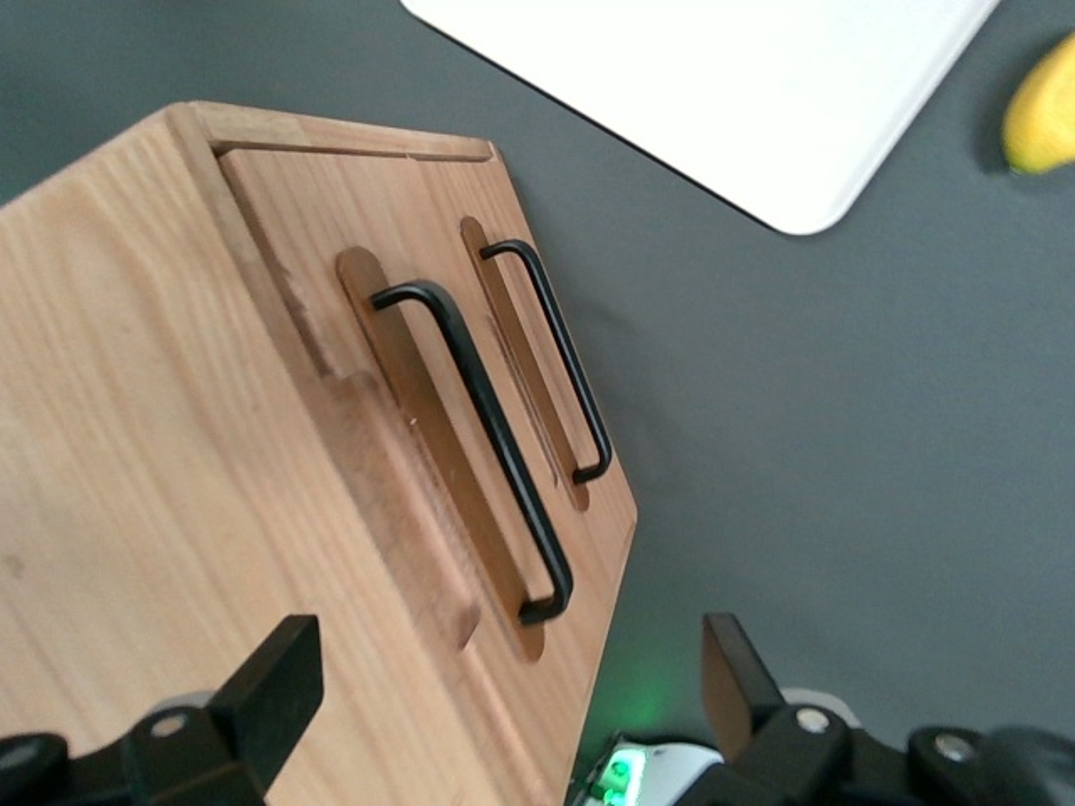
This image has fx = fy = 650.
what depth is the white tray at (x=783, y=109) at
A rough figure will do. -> 45 centimeters.
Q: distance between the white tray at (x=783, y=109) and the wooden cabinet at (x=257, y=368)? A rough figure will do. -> 39 centimeters.
